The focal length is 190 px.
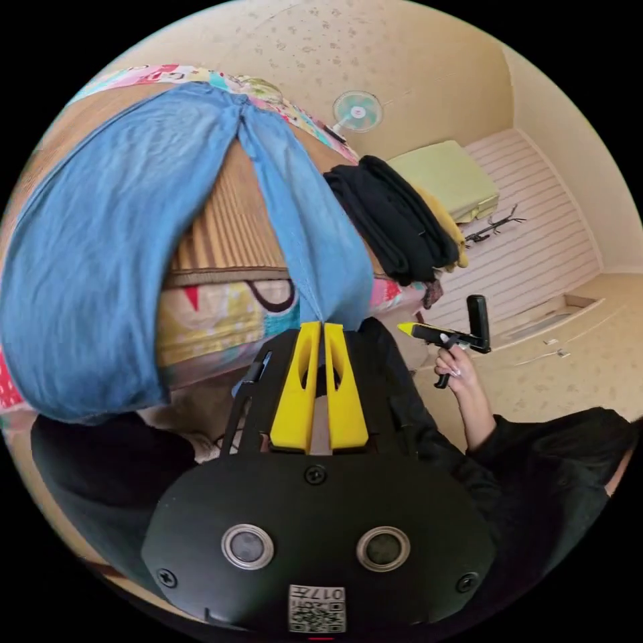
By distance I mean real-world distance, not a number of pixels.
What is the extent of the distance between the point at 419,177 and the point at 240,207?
7.105 ft

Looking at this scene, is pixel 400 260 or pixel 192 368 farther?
pixel 400 260

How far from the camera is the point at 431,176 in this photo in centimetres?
138.1

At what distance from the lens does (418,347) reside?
2.044 m

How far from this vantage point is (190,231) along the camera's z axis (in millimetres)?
136

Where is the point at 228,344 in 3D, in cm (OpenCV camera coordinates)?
(-9.3, 1.5, 17.1)

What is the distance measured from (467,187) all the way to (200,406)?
103.91 inches

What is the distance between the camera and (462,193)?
4.259 feet

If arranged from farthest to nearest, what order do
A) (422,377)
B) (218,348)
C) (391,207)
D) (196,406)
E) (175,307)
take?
(422,377) → (196,406) → (391,207) → (218,348) → (175,307)

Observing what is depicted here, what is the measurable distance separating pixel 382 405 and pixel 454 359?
0.355 m

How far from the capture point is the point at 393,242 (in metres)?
0.406

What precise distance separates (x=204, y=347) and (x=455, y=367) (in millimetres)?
418

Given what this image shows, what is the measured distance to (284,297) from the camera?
20.8cm

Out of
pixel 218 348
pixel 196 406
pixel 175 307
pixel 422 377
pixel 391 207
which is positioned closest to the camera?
pixel 175 307

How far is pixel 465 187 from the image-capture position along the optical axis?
4.123 feet

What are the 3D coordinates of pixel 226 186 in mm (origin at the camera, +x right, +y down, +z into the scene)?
(-123, -180, 180)

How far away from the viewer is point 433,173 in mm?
1361

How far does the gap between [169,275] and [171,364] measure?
0.074m

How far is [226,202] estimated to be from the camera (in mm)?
174

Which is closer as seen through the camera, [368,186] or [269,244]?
[269,244]

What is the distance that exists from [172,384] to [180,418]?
57.2cm

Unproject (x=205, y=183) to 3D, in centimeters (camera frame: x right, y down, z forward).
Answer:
(-13.5, -16.5, 15.1)

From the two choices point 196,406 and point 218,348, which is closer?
point 218,348
